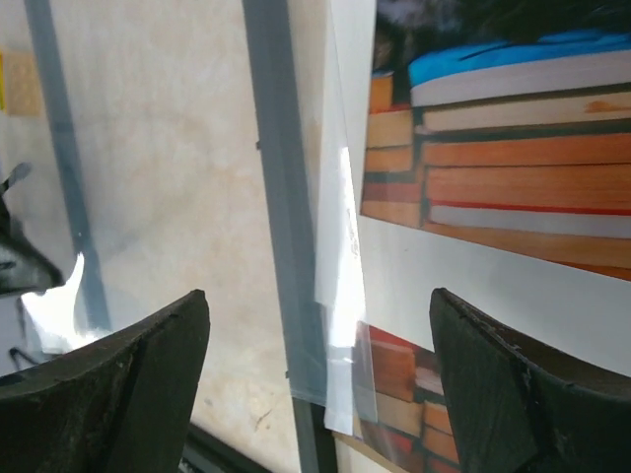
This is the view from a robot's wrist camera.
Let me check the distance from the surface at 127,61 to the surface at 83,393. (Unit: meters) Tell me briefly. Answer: The 3D distance between the surface at 127,61 and the surface at 83,393 comes to 0.311 m.
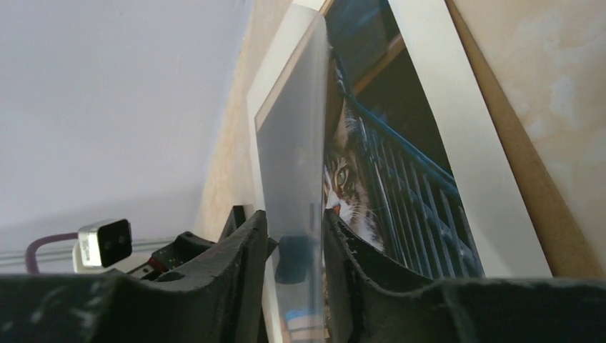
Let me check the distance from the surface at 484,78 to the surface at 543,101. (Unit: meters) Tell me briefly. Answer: The 3D distance between the surface at 484,78 and the surface at 543,101 comes to 0.026 m.
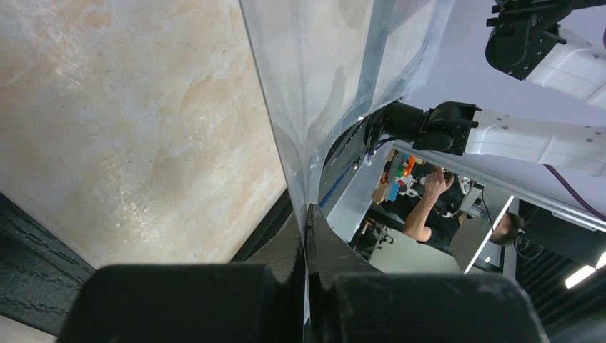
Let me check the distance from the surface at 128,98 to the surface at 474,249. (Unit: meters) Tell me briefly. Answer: The 3D distance between the surface at 128,98 and the surface at 474,249 comes to 1.162 m.
